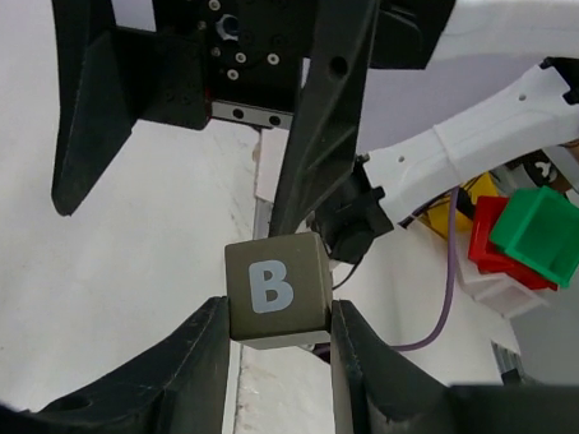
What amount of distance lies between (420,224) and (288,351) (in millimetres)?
537

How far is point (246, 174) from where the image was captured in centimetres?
68.5

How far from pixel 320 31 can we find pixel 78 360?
0.311 metres

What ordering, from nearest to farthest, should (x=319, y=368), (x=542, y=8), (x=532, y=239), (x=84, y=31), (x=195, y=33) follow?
(x=84, y=31)
(x=195, y=33)
(x=542, y=8)
(x=319, y=368)
(x=532, y=239)

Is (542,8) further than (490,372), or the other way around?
(490,372)

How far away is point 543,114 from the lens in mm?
439

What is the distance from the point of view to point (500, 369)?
839mm

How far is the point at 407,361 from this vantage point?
93mm

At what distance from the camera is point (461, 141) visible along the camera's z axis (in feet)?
1.528

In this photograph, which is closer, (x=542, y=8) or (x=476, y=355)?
(x=542, y=8)

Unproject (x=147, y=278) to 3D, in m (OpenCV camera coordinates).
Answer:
(-0.134, 0.059, 0.470)

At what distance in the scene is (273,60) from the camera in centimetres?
24.5

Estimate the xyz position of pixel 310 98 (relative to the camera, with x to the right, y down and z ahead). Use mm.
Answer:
(9, -48, 207)

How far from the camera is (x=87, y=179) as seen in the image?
0.232 metres

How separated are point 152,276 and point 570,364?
2026 millimetres

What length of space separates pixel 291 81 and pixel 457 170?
0.270 meters

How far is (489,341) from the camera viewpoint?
86.5 cm

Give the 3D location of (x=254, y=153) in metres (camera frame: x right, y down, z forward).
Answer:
(-0.050, -0.090, 0.728)

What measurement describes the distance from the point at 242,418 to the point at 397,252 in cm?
47.1

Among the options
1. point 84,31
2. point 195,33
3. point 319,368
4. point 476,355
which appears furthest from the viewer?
point 476,355

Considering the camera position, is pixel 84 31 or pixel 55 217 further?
pixel 55 217

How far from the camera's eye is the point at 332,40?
0.201 meters

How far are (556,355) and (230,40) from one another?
7.206 ft
